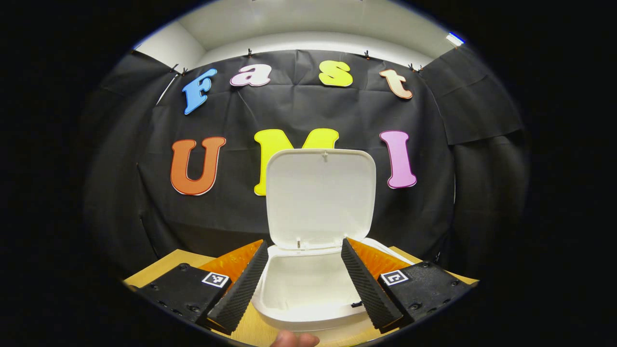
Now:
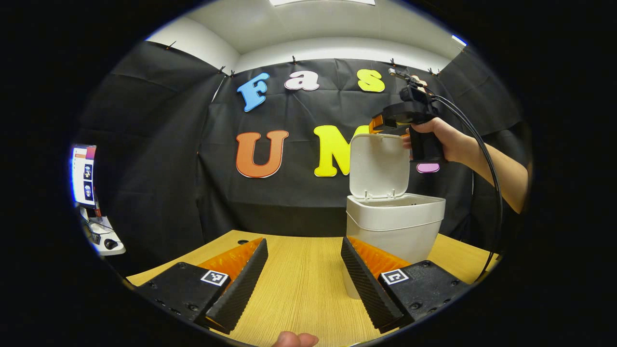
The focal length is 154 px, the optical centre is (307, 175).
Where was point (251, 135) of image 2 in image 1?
[187, 142]
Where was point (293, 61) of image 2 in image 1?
[248, 54]
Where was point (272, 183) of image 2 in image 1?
[206, 202]
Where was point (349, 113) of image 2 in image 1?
[302, 113]
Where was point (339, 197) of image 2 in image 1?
hidden
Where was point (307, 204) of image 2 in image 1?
[246, 228]
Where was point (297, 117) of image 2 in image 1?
[238, 120]
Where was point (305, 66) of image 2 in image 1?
[260, 59]
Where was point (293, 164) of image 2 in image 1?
[229, 179]
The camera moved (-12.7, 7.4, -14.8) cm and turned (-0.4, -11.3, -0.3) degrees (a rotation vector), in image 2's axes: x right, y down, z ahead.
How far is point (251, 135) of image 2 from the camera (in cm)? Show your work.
Same point in image 1: (187, 142)
Lens distortion: too large to triangulate
Estimated depth ≈ 76.8 cm
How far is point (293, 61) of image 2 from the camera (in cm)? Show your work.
Same point in image 1: (248, 54)
Lens distortion: too large to triangulate
Estimated depth ≈ 79.5 cm
